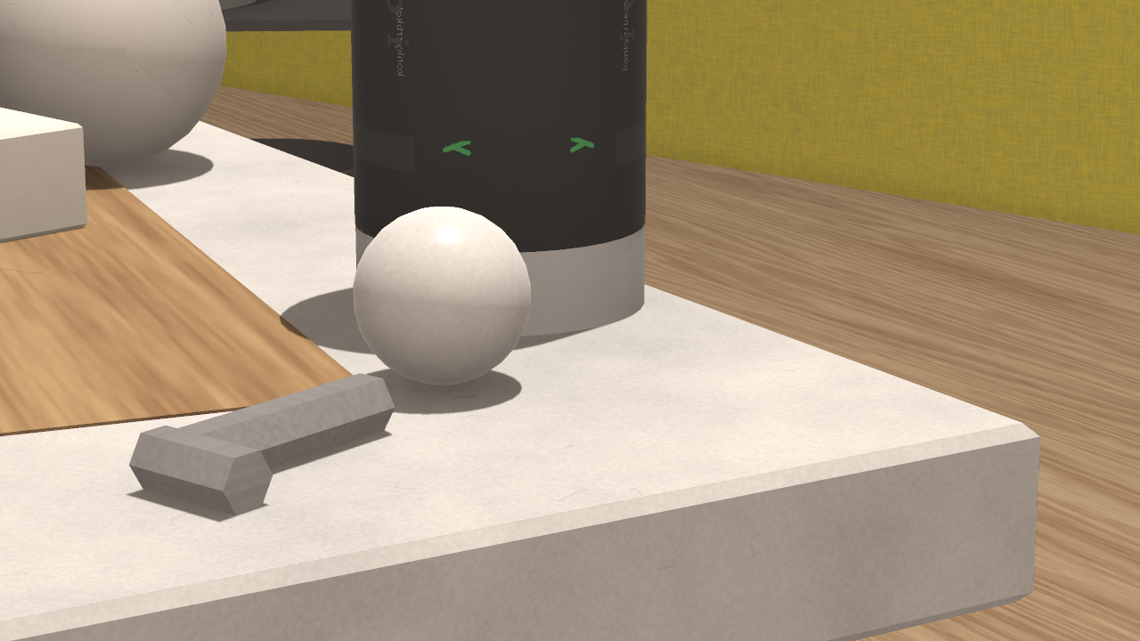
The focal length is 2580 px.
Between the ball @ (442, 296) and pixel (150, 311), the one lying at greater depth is pixel (150, 311).
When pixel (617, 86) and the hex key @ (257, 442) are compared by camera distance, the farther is pixel (617, 86).
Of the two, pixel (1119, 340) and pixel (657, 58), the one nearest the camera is pixel (1119, 340).
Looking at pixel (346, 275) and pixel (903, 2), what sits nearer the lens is pixel (346, 275).
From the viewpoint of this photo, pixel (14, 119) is 21.0 inches away.
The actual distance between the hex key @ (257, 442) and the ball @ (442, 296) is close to 1.8 inches.
